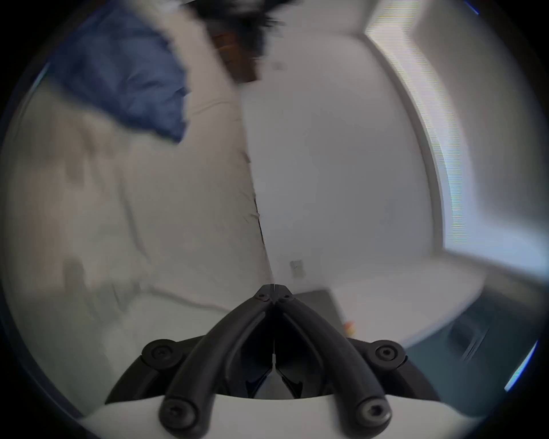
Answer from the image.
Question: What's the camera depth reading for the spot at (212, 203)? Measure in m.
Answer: About 0.62 m

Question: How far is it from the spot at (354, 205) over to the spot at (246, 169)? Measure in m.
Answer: About 0.98 m

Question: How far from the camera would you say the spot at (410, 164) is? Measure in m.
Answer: About 1.21 m

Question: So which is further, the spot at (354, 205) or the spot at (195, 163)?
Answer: The spot at (354, 205)

